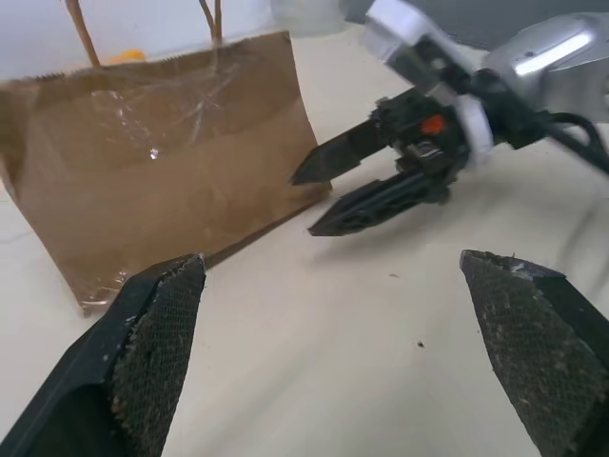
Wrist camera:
**What's farther from the viewpoint: the spot at pixel (420, 24) or the spot at pixel (233, 153)? Answer in a sentence.**
I'd go with the spot at pixel (233, 153).

**Depth of the spot at pixel (284, 345) from the viewer? Round it. Tell me briefly.**
Looks like 21 centimeters.

**Of the two, the spot at pixel (328, 213) and the spot at pixel (151, 407), which one is farther back? Answer in a sentence.**
The more distant is the spot at pixel (328, 213).

**distance the spot at pixel (233, 153) and the spot at pixel (572, 64)
Round it. Tell me briefly.**
Around 21 centimeters, point to point.

**11 centimeters: is the spot at pixel (572, 64) farther than that from the camera? Return a boolean.**
True

**Depth reading at the spot at pixel (220, 144)? Round it. Answer in a sentence.**
The camera is 25 centimeters from the spot at pixel (220, 144).

